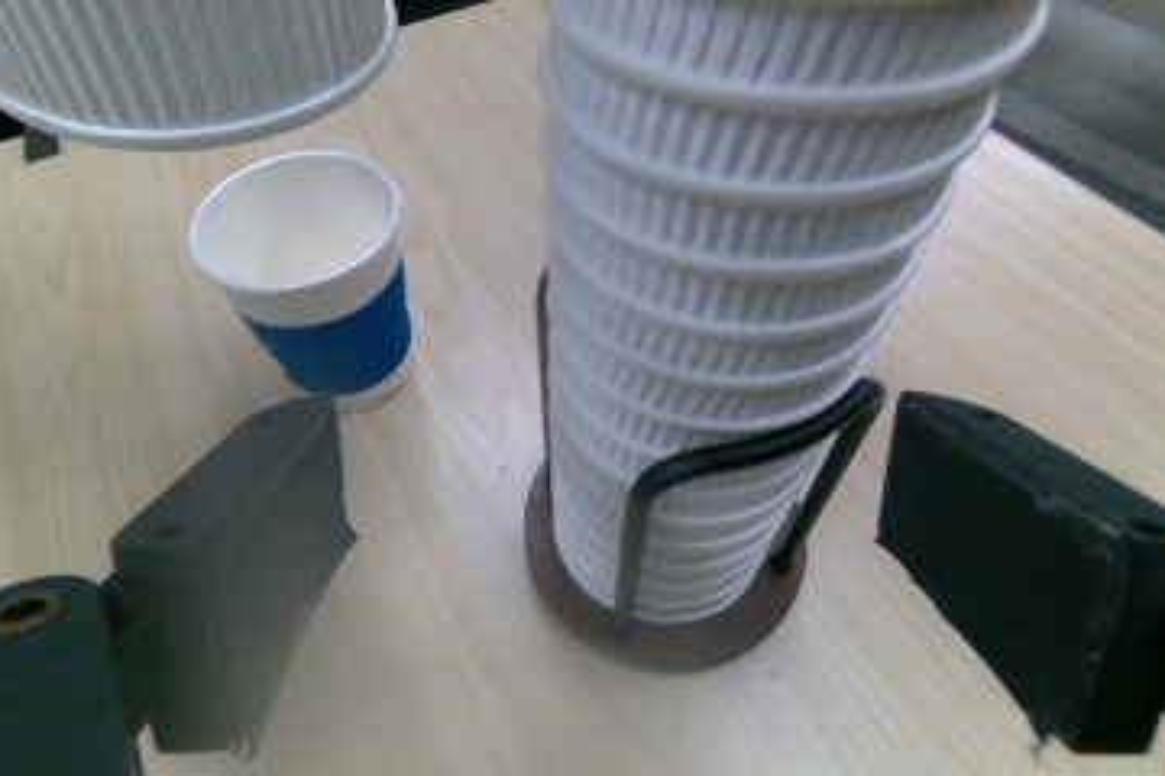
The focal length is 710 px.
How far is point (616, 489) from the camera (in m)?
0.187
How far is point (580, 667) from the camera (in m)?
0.251
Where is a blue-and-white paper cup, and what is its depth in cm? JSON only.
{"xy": [296, 250], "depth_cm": 29.9}
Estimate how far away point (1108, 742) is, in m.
0.067
